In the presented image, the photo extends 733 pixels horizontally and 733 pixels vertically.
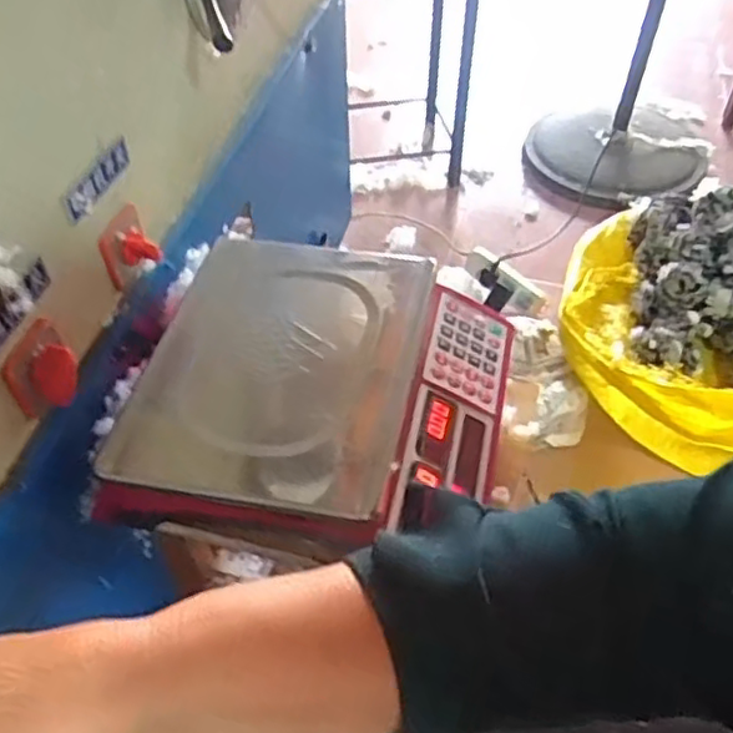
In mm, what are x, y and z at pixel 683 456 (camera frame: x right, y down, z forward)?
(501, 142, 1180)

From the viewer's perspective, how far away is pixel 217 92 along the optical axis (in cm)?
81.9

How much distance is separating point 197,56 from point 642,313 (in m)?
0.935

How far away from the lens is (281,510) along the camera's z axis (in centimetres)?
57.6

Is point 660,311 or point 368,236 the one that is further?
point 368,236

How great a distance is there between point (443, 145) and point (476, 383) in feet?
4.161

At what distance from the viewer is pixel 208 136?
0.825 metres

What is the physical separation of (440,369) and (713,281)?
87.5 cm

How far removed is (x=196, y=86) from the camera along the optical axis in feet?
2.553

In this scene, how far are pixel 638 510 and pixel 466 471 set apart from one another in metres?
0.347

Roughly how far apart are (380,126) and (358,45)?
378 mm

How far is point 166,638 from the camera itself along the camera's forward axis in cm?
25.0

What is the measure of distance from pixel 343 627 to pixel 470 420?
1.403 feet

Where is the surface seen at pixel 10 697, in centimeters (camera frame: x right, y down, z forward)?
(-10.5, 9.8, 22.6)

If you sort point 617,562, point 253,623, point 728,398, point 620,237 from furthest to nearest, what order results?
point 620,237, point 728,398, point 617,562, point 253,623

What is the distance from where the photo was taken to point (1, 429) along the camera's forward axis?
0.565 metres

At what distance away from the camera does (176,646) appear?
24.9 centimetres

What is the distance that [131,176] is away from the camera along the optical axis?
68.2 centimetres

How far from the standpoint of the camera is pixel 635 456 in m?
1.233

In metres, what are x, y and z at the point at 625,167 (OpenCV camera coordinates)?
(0.591, -0.453, 1.724)

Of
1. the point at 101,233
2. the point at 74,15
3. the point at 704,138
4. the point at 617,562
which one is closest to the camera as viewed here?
the point at 617,562

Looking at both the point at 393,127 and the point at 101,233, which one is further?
the point at 393,127

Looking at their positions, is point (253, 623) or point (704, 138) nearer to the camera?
point (253, 623)
